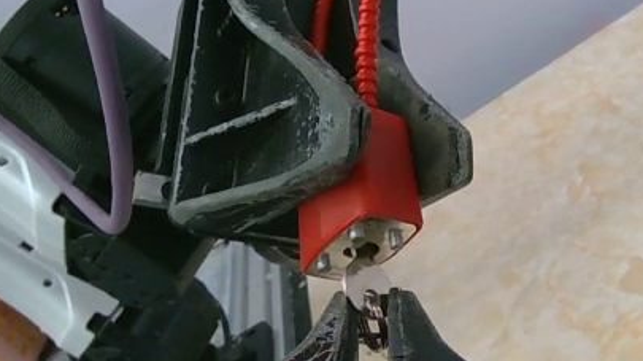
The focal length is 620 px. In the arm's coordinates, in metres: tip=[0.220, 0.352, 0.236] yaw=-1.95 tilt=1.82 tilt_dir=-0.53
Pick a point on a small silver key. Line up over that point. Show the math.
Small silver key: at (362, 293)
Going straight down, the gripper lands at: (381, 301)
Error right in the picture ≈ 0.000 m
Error up in the picture ≈ -0.006 m
Picture right, in the arm's axes = (cos(yaw), sin(yaw)) = (cos(-1.95), sin(-1.95)) = (-0.370, -0.929)
Picture up, in the arm's axes = (-sin(yaw), cos(yaw)) = (0.929, -0.370)
Move = error right · picture right + error up · picture up = 0.000 · (-0.370, -0.929) + (-0.006) · (0.929, -0.370) = (-0.006, 0.002) m
Goal = tip + move = (0.220, 0.352) + (-0.006, 0.002) = (0.214, 0.354) m
Distance to move = √((-0.006)² + 0.002²) = 0.006 m
Lined up before moving (within 0.02 m)? 0.006 < 0.02, so yes
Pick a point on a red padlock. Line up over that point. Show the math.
Red padlock: at (365, 202)
Going straight down, the gripper lands at: (381, 301)
Error right in the picture ≈ 0.014 m (measured in the arm's xy plane; from this camera angle, the point appears left of the landing spot)
Error up in the picture ≈ -0.009 m (measured in the arm's xy plane; from this camera angle, the point appears above the landing spot)
Picture right, in the arm's axes = (cos(yaw), sin(yaw)) = (cos(-1.95), sin(-1.95)) = (-0.370, -0.929)
Picture up, in the arm's axes = (-sin(yaw), cos(yaw)) = (0.929, -0.370)
Move = error right · picture right + error up · picture up = 0.014 · (-0.370, -0.929) + (-0.009) · (0.929, -0.370) = (-0.014, -0.010) m
Goal = tip + move = (0.220, 0.352) + (-0.014, -0.010) = (0.206, 0.342) m
Distance to move = √((-0.014)² + (-0.010)²) = 0.017 m
Lined up before moving (within 0.02 m)? 0.017 < 0.02, so yes
